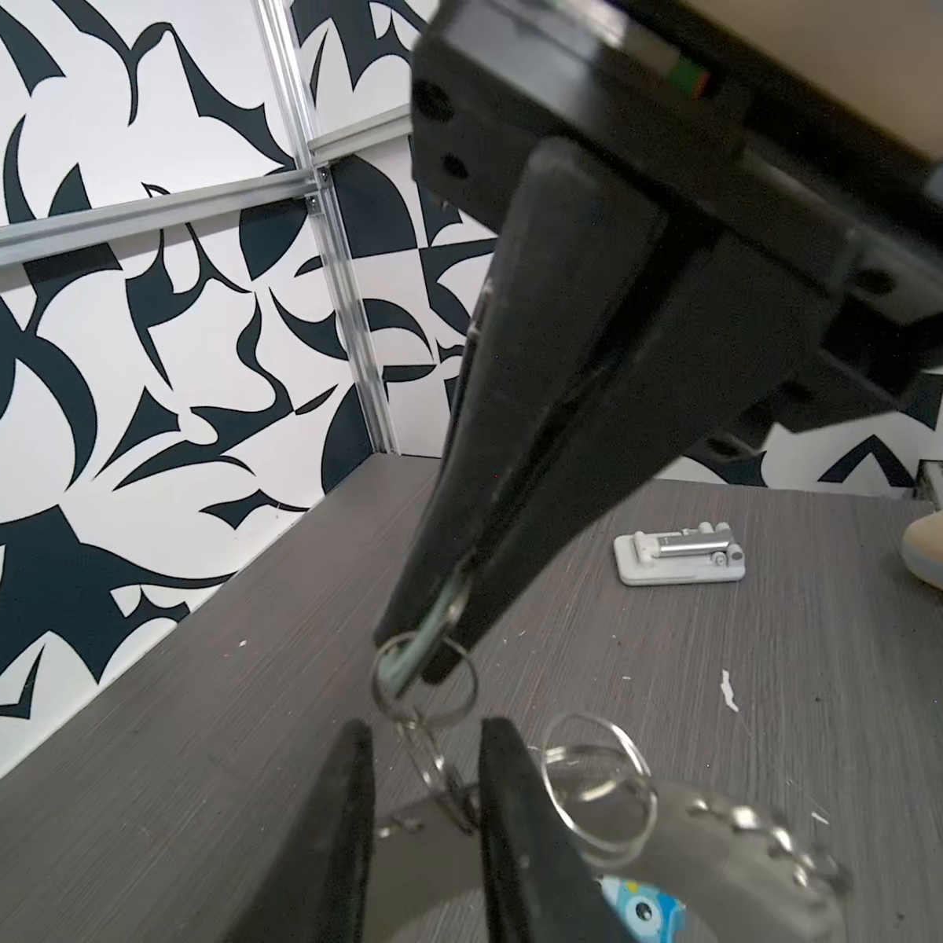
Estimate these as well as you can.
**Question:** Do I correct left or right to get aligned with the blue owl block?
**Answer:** right

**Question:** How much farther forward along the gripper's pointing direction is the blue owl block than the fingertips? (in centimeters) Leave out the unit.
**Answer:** 8.6

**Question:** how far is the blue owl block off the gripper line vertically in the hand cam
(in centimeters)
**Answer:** down by 24.5

